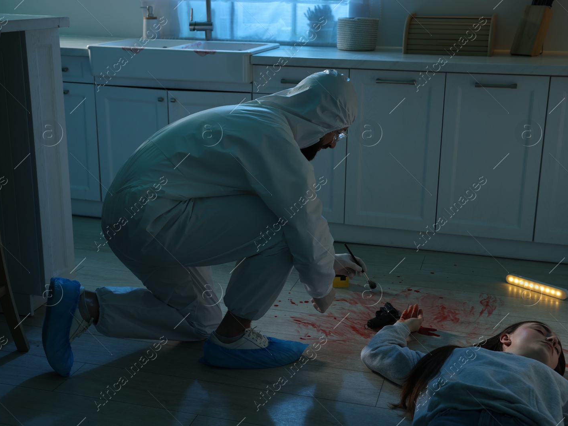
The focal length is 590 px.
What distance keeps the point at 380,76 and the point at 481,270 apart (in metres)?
0.95

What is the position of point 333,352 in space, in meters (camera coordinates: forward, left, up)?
(1.86, -0.16, -0.44)

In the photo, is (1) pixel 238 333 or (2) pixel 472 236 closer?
(1) pixel 238 333

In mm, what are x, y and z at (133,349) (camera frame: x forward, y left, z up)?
(1862, 474, -430)

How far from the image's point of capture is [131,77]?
113 inches

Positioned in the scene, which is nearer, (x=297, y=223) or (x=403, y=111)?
(x=297, y=223)

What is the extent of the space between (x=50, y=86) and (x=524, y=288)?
193cm

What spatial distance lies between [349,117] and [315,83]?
135mm

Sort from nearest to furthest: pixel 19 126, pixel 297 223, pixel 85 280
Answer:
pixel 297 223 < pixel 19 126 < pixel 85 280

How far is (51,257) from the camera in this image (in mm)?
2058

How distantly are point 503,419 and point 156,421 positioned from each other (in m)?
0.84

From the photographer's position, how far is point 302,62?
2.62 m

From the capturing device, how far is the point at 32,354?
182 cm

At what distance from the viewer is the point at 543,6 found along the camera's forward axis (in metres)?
2.71

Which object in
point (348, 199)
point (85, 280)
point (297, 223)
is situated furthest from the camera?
point (348, 199)

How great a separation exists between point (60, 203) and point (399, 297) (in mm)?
1294

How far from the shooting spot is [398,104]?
2605mm

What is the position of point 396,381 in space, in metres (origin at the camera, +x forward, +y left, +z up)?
(1.67, -0.32, -0.48)

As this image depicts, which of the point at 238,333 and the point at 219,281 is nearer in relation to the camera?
the point at 238,333

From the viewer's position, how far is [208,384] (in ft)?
5.48

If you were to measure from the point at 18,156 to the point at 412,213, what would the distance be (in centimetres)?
168

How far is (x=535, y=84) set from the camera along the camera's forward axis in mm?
2435

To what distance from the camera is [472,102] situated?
2.52m
